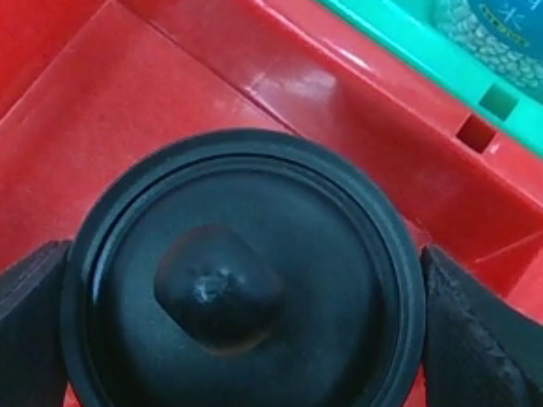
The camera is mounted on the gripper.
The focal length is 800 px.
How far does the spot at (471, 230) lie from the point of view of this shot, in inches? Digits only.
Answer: 8.3
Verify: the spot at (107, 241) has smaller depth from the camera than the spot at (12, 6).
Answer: yes
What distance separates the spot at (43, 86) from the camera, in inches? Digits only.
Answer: 10.1
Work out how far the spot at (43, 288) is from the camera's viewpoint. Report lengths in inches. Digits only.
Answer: 5.0
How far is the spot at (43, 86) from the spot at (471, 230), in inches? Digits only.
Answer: 5.5
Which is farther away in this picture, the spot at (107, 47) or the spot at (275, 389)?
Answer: spot at (107, 47)
